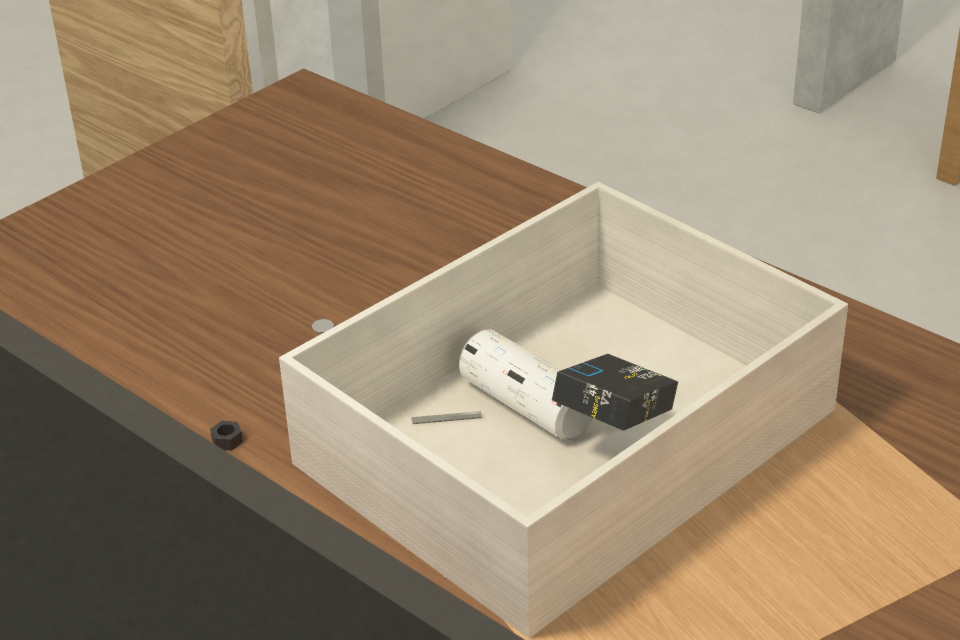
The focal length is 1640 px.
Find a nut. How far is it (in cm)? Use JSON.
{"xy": [227, 435], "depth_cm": 149.1}
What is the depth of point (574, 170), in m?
3.124
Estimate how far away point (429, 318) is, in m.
1.515
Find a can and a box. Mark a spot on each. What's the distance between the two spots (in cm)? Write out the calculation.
Can: at (519, 382), depth ≈ 148.6 cm
Box: at (614, 391), depth ≈ 139.2 cm
Difference across the image ≈ 7.8 cm
Depth difference = 148.6 − 139.2 = 9.4 cm
Straight-line distance = √(difference across the image² + depth difference²) = √(7.8² + 9.4²) = 12.2 cm
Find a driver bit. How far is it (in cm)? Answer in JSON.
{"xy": [446, 417], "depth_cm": 151.0}
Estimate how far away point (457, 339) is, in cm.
155.8
